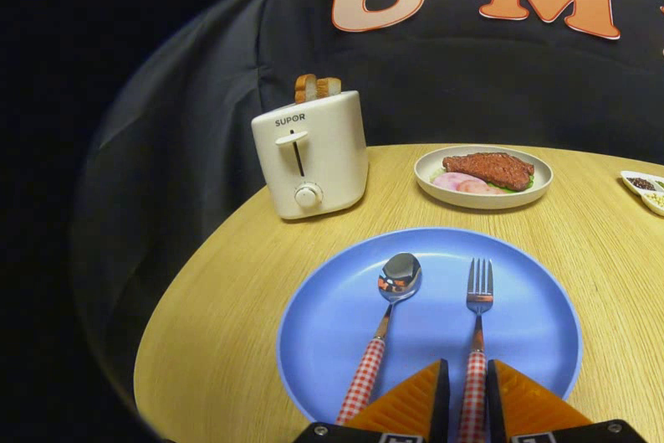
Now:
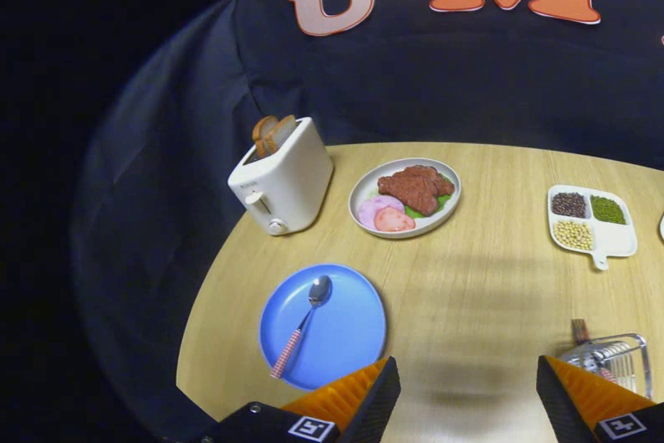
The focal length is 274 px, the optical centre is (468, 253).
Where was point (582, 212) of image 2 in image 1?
[655, 189]
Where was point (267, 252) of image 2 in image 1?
[279, 243]
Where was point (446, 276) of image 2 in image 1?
[580, 243]
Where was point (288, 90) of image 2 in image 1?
hidden
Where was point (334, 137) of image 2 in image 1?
hidden
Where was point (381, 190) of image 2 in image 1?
[451, 168]
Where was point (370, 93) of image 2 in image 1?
[400, 95]
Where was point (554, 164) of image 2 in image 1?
[601, 160]
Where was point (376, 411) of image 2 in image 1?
on the gripper
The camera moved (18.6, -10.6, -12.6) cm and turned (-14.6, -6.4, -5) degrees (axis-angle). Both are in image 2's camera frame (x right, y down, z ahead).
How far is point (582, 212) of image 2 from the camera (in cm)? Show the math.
In image 1: (655, 189)
Lens distortion: too large to triangulate
Depth ≈ 42.8 cm
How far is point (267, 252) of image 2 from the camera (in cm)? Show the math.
In image 1: (279, 243)
Lens distortion: too large to triangulate
Depth ≈ 40.7 cm
